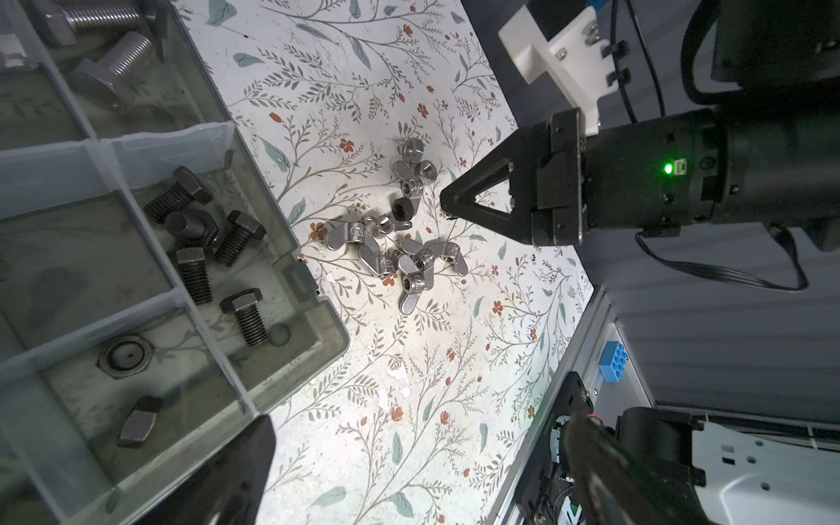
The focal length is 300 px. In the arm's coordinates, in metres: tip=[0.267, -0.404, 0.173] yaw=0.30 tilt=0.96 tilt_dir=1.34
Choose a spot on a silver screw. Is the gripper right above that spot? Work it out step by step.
Silver screw: pixel (100, 81)
Going straight down, the gripper lands at: (288, 397)
Error right in the picture ~ -0.130 m
Error up in the picture ~ 0.166 m
Picture right, in the arm's axes = (cos(yaw), sin(yaw)) = (cos(0.30), sin(0.30)) = (0.955, 0.296)
Picture up, in the arm's axes = (-sin(yaw), cos(yaw)) = (-0.296, 0.955)
Move = error right * picture right + error up * picture up = -0.130 * (0.955, 0.296) + 0.166 * (-0.296, 0.955) = (-0.173, 0.120) m
Goal = tip + move = (0.267, -0.404) + (-0.173, 0.120) = (0.094, -0.284) m
Length of the move = sqrt((-0.173)**2 + 0.120**2) = 0.211 m
Lined up (within 0.02 m)? 0.211 >= 0.02, so no
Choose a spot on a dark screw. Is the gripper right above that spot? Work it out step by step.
Dark screw: pixel (240, 305)
Going straight down, the gripper lands at: (288, 397)
Error right in the picture ~ -0.042 m
Error up in the picture ~ 0.055 m
Picture right, in the arm's axes = (cos(yaw), sin(yaw)) = (cos(0.30), sin(0.30)) = (0.955, 0.296)
Picture up, in the arm's axes = (-sin(yaw), cos(yaw)) = (-0.296, 0.955)
Move = error right * picture right + error up * picture up = -0.042 * (0.955, 0.296) + 0.055 * (-0.296, 0.955) = (-0.056, 0.040) m
Goal = tip + move = (0.267, -0.404) + (-0.056, 0.040) = (0.211, -0.364) m
Length of the move = sqrt((-0.056)**2 + 0.040**2) = 0.069 m
Lined up (within 0.02 m)? 0.069 >= 0.02, so no
